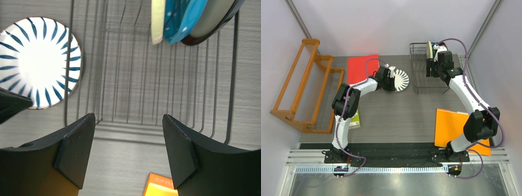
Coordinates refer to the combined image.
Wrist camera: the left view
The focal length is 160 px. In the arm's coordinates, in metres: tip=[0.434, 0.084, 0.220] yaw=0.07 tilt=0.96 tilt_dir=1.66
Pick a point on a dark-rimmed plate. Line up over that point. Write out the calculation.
Dark-rimmed plate: pixel (212, 18)
Where the gripper would land: (132, 114)
Gap right in the image ~ 0.116 m
Gap up in the image ~ 0.137 m
Image right, in the arm's axes = (cos(yaw), sin(yaw)) = (cos(0.07), sin(0.07)) = (0.998, 0.070)
Image up, in the arm's axes = (-sin(yaw), cos(yaw)) = (-0.070, 0.998)
Move = gap right * image right + gap up * image up = 0.116 * (0.998, 0.070) + 0.137 * (-0.070, 0.998) = (0.106, 0.145) m
Target = tip + move = (0.434, 0.084) + (0.106, 0.145) = (0.540, 0.229) m
Length of the move = sqrt(0.106**2 + 0.145**2) = 0.180 m
Lined up before the move (within 0.02 m)? 0.180 >= 0.02, so no
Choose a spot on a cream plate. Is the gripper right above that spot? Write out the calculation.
Cream plate: pixel (158, 20)
Where the gripper would land: (132, 114)
Gap right in the image ~ 0.037 m
Gap up in the image ~ 0.122 m
Image right, in the arm's axes = (cos(yaw), sin(yaw)) = (cos(0.07), sin(0.07)) = (0.998, 0.070)
Image up, in the arm's axes = (-sin(yaw), cos(yaw)) = (-0.070, 0.998)
Move = gap right * image right + gap up * image up = 0.037 * (0.998, 0.070) + 0.122 * (-0.070, 0.998) = (0.028, 0.124) m
Target = tip + move = (0.434, 0.084) + (0.028, 0.124) = (0.462, 0.208) m
Length of the move = sqrt(0.028**2 + 0.124**2) = 0.127 m
Lined up (within 0.02 m)? 0.127 >= 0.02, so no
